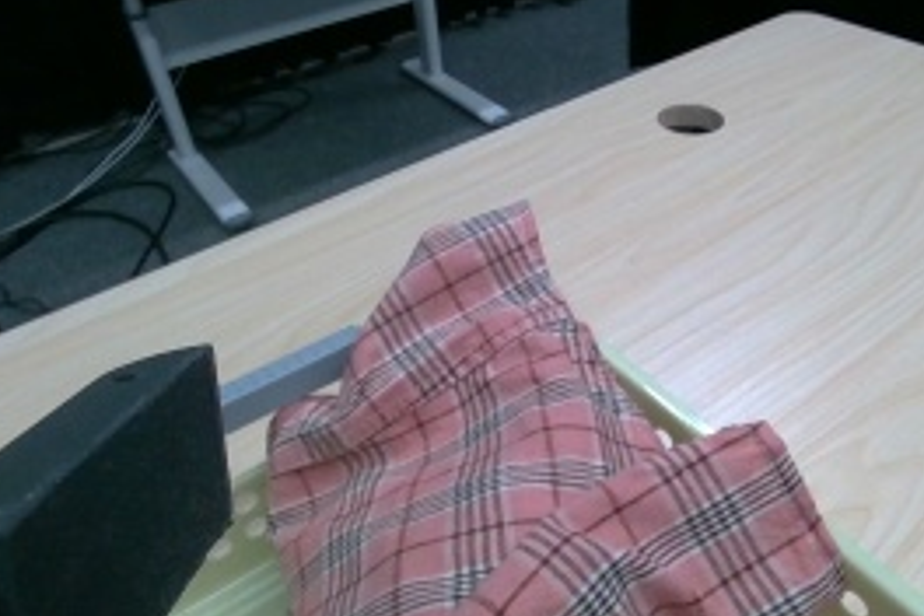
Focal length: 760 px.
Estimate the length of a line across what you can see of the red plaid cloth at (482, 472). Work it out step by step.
Actual size ≈ 17.3 cm
Edge pixels: (270, 467), (798, 480)
Apparent size = √((798 − 270)² + (480 − 467)²) = 528 px
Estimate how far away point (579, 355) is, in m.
0.255
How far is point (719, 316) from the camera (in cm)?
40.9
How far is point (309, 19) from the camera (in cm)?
203.5
